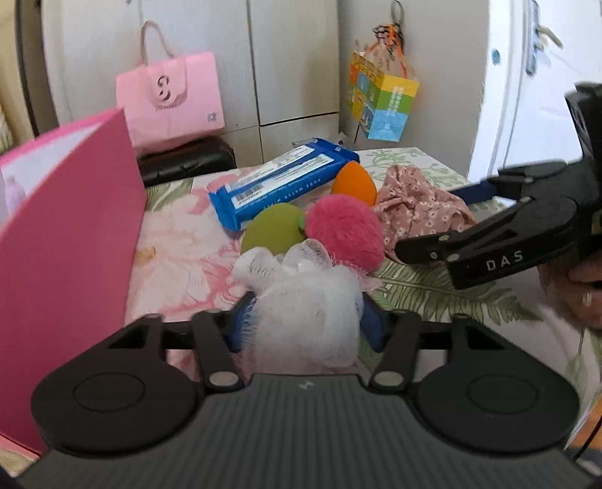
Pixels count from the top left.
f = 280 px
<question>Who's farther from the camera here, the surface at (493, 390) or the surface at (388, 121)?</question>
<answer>The surface at (388, 121) is further.</answer>
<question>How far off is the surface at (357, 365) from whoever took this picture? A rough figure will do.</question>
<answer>Roughly 14 cm from the viewpoint.</answer>
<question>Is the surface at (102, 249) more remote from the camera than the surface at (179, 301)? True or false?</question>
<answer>False</answer>
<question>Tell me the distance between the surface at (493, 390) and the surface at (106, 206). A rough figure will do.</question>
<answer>About 23 cm apart.</answer>
